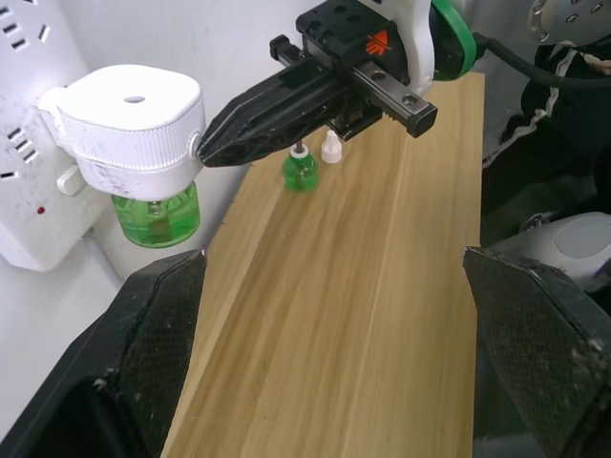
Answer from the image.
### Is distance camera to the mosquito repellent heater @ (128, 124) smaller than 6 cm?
no

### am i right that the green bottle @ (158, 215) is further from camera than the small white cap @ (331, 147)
no

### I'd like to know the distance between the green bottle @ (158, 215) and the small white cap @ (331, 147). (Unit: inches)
I'd say 13.5 in.

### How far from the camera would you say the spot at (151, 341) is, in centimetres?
Its depth is about 6.8 cm.

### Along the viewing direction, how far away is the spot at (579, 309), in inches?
Looks like 2.6 in.

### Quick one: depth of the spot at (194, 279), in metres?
Depth: 0.091 m.

